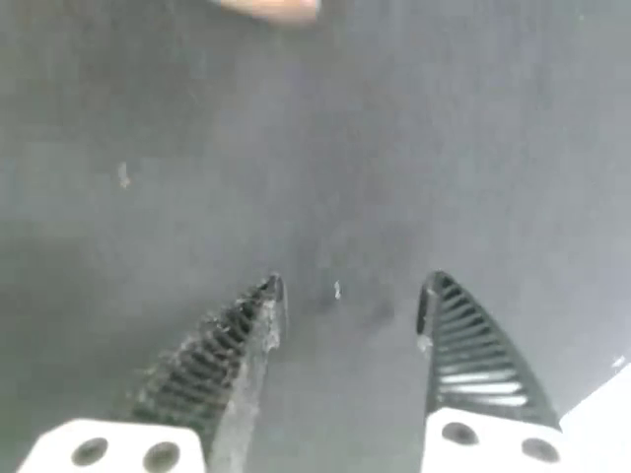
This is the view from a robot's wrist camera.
Question: Find the real distance, not the image one, between the point at (245, 122) and the point at (24, 141). I need it in centimetres. Return JSON.
Answer: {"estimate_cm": 6.0}

Question: distance from camera to the point at (78, 97)? I need it in centimetres. Return JSON.
Answer: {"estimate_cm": 11.4}

Question: I need to know: is the point at (245, 122) over 34cm from the camera? Return JSON.
Answer: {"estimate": false}

